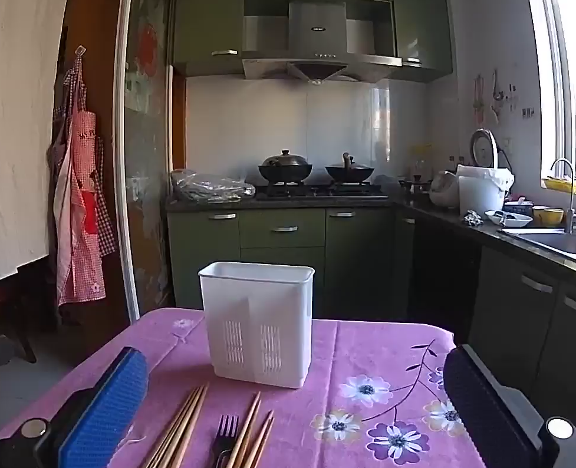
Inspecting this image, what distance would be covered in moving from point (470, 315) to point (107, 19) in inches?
73.21

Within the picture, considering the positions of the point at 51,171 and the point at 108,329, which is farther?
the point at 108,329

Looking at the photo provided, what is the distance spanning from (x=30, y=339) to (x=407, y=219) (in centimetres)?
237.2

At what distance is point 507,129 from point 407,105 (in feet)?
3.024

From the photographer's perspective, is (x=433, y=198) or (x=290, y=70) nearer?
(x=433, y=198)

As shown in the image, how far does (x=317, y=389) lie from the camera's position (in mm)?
453

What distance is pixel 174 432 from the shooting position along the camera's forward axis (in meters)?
0.360

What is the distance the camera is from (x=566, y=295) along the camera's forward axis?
683mm

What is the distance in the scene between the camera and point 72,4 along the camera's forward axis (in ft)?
3.828

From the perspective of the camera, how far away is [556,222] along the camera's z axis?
1.151 m

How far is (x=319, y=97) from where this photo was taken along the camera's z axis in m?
2.357

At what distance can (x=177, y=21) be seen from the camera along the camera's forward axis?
1.837 metres

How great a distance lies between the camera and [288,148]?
2.390 m

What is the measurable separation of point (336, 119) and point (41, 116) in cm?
183.3

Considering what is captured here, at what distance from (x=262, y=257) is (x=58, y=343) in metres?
1.384

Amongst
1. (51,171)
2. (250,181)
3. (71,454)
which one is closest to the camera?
(71,454)

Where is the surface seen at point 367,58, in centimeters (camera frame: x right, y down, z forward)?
(45.0, -100.6, 187.3)

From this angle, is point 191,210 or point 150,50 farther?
point 191,210

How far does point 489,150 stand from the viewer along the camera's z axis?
5.153 feet

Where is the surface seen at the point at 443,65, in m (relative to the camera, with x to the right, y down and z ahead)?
(0.976, -1.082, 1.979)

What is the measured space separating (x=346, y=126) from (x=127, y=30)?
5.144 ft

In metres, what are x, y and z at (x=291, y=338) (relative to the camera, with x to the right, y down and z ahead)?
(0.004, 0.129, 0.438)

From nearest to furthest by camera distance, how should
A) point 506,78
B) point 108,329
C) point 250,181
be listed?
point 108,329 → point 506,78 → point 250,181
